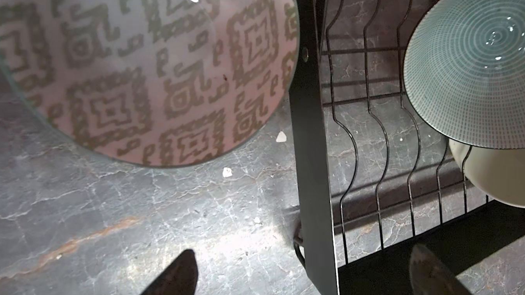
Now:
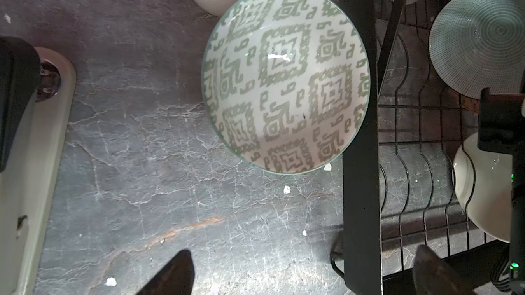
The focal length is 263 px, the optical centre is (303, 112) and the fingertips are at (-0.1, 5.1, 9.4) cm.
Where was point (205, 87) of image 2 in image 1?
[4, 53]
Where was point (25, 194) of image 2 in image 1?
out of view
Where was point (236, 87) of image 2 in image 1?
[110, 47]
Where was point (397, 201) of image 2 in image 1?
[377, 167]
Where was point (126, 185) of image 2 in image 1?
out of view
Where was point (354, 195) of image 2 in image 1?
[304, 176]
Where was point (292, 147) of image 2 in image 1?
[204, 124]
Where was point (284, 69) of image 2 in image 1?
[186, 13]
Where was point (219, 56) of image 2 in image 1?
[42, 1]
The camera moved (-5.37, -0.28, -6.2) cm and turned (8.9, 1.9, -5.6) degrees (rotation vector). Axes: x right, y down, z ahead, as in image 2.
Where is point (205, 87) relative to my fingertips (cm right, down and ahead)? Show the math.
Match in image 1: (4, 53)
Lens distortion: small
With the camera's turn undone = (4, 53) rotated by (-8.9, -1.9, 5.6) degrees = (-1, 64)
Disparity in x = -1 − 205 = -206 px
Pixels from centre = -1 − 303 = -304 px
Depth = (focal length × move right − pixels from centre × move ahead) / disparity = (263 × (-5.37) − (-304) × (-6.2)) / (-206) = (-1412.31 − 1884.8) / (-206) = -3297.11 / (-206) = 16.0 cm
Right of the camera = (x − centre x) × depth / focal length = (205 − 303) × 16.0 / 263 = -6.0 cm
Down from the camera = (y − centre y) × depth / focal length = (87 − 112) × 16.0 / 263 = -1.5 cm
Offset = (right, down, depth) − fingertips = (-6.0, -1.5, 16.0) − (-0.1, 5.1, 9.4) = (-5.9, -6.6, 6.6) cm
Between the fingers? no
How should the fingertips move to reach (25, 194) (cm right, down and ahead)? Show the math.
Match in image 1: out of view, so can't triangulate
Depth by eye ≈ 16.5 cm
Right of the camera ≈ -17.5 cm
Down from the camera ≈ 4.8 cm
Offset = (right, down, depth) − fingertips = (-17.5, 4.8, 16.5) − (-0.1, 5.1, 9.4) = (-17.4, -0.3, 7.1) cm
Between the fingers? no
